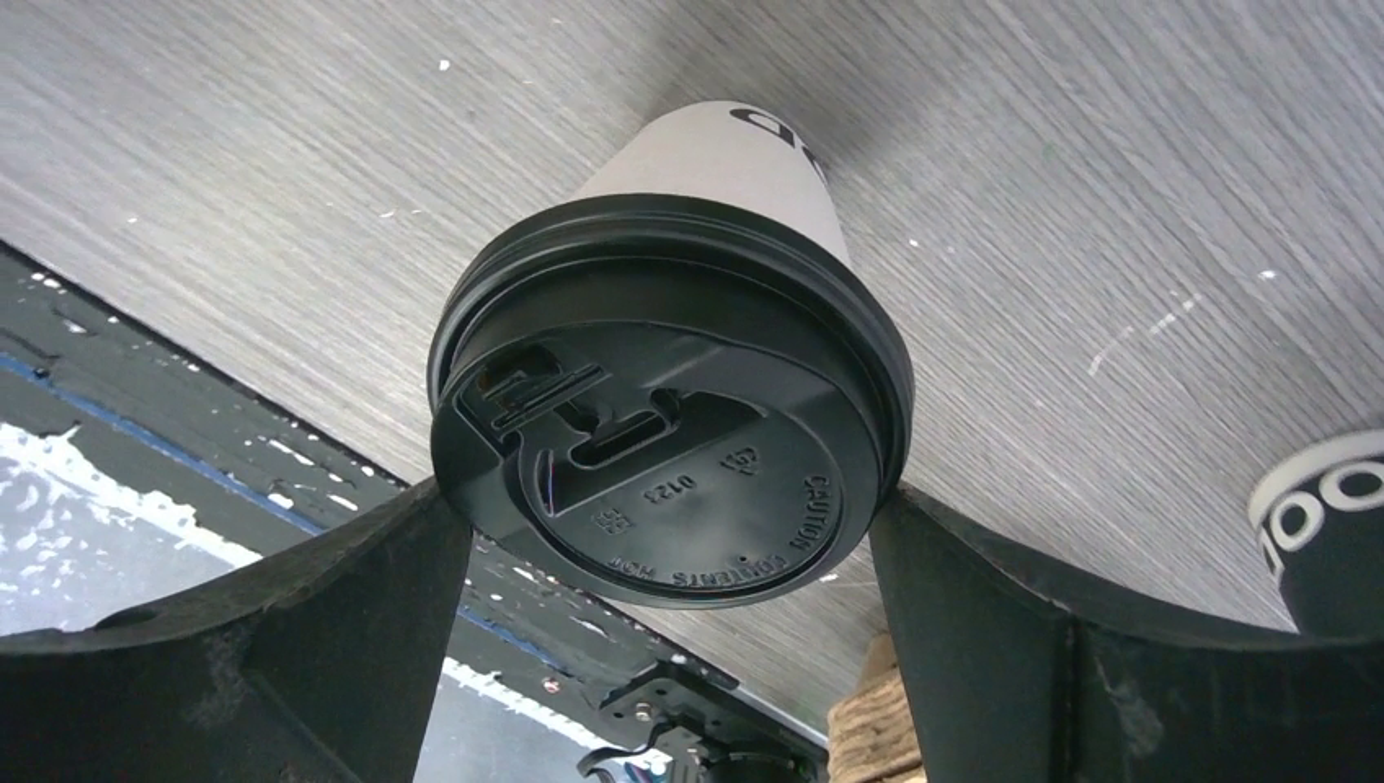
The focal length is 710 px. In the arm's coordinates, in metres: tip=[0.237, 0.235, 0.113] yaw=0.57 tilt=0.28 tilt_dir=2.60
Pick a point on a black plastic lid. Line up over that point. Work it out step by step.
Black plastic lid: at (669, 374)
Where the gripper would land: (668, 485)
Error right in the picture: about 0.003 m
Error up in the picture: about 0.044 m
Picture right, in the arm's axes = (cos(yaw), sin(yaw)) = (cos(0.57), sin(0.57)) = (0.842, 0.540)
Picture up, in the arm's axes = (-sin(yaw), cos(yaw)) = (-0.540, 0.842)
Move = error right * picture right + error up * picture up = 0.003 * (0.842, 0.540) + 0.044 * (-0.540, 0.842) = (-0.021, 0.039) m
Goal = tip + move = (0.237, 0.235) + (-0.021, 0.039) = (0.216, 0.274) m
Distance to move = sqrt((-0.021)^2 + 0.039^2) = 0.044 m
Lined up to begin with (within 0.02 m)? 0.044 >= 0.02, so no
